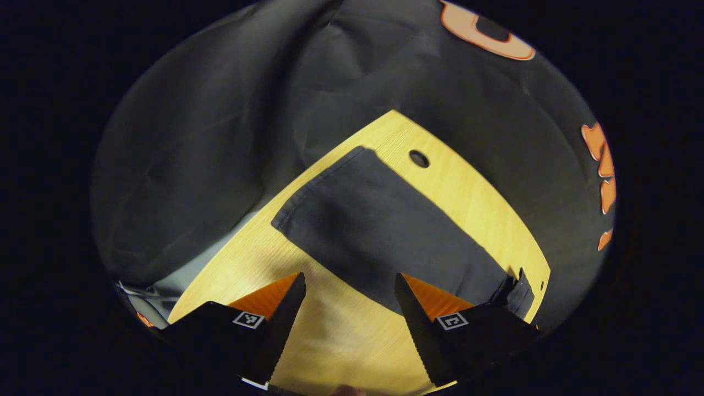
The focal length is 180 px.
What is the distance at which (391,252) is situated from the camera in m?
0.26

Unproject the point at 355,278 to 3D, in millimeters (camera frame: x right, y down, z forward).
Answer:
(5, 122, 227)

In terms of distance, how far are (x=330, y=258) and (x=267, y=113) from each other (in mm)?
551

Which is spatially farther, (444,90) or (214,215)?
(214,215)

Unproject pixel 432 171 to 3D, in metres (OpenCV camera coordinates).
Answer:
(0.198, -0.085, 0.393)

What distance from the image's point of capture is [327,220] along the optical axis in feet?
0.84

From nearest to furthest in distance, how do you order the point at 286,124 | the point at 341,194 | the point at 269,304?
the point at 269,304, the point at 341,194, the point at 286,124

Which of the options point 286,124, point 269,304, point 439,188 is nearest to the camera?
point 269,304

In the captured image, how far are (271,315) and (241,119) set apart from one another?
22.44 inches

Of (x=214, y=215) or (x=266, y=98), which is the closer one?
(x=266, y=98)

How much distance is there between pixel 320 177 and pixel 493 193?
21.52 inches

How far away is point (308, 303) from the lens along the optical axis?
0.640 ft

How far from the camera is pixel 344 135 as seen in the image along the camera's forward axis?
66.2 centimetres

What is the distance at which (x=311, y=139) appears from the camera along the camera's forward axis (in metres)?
0.71

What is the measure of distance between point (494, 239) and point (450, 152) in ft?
1.05

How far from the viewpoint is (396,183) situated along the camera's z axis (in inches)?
13.07

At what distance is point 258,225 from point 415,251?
0.25 m

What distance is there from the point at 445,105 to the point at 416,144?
6.58 inches

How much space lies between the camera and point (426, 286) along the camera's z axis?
0.11m

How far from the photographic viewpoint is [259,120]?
18.50 inches

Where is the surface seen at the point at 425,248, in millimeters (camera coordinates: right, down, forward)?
(132, 94, 284)

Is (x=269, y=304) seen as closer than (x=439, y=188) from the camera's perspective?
Yes

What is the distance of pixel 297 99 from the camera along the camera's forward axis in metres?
0.50
